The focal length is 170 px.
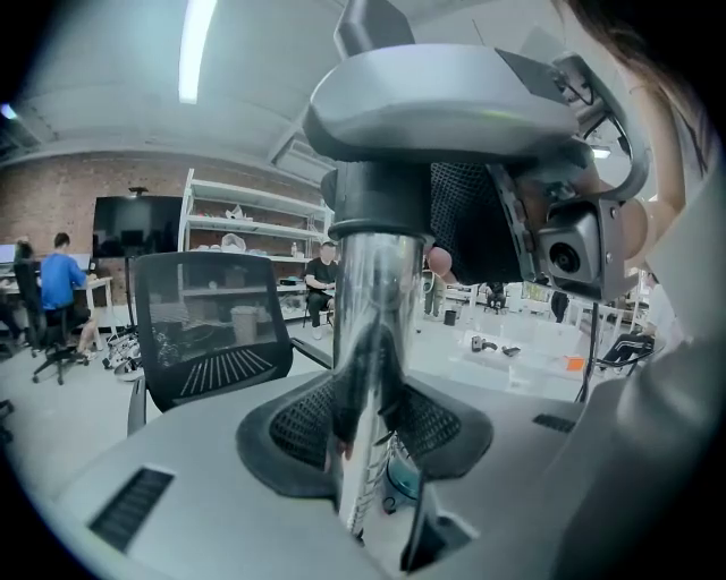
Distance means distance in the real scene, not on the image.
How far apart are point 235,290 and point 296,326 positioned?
226.6 cm

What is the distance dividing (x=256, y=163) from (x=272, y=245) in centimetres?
150.6

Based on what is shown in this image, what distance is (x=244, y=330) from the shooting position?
1.784 feet

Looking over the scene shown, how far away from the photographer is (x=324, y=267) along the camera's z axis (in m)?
2.360

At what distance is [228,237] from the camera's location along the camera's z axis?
74.60 inches

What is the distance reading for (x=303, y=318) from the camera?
2.987 meters

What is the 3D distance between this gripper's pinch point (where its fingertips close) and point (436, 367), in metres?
2.054

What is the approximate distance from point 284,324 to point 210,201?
2889 millimetres

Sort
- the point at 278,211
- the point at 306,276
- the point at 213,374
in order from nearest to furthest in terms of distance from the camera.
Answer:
the point at 213,374 < the point at 306,276 < the point at 278,211

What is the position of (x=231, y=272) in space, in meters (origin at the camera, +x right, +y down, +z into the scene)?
(-0.486, -0.056, 0.555)

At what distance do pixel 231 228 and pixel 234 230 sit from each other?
0.125 m

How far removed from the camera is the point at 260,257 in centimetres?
65.0

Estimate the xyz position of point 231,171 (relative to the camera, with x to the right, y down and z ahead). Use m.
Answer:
(-2.186, -1.951, 2.158)

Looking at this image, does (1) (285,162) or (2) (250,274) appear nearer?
(2) (250,274)

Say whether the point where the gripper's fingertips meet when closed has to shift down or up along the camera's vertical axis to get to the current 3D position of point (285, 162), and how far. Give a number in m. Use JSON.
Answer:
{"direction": "up", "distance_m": 2.243}

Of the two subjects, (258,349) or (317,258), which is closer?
(258,349)

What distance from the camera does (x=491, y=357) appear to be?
44.08 inches

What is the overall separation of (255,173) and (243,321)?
126.97 inches

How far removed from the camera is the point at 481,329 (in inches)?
123.28

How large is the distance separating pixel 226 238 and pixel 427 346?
315.5 cm

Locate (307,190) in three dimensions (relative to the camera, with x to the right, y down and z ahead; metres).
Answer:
(-1.135, -2.029, 3.255)

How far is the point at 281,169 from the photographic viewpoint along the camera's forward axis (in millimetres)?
2693

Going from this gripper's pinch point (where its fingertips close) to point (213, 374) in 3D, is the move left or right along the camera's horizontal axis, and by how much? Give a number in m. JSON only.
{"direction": "left", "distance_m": 0.493}

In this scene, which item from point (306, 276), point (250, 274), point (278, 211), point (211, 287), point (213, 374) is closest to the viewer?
point (213, 374)

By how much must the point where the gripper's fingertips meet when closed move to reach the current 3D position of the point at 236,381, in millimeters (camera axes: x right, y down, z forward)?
(-452, 280, 375)

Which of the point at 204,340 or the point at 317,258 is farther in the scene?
the point at 317,258

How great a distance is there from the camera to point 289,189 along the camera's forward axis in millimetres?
2974
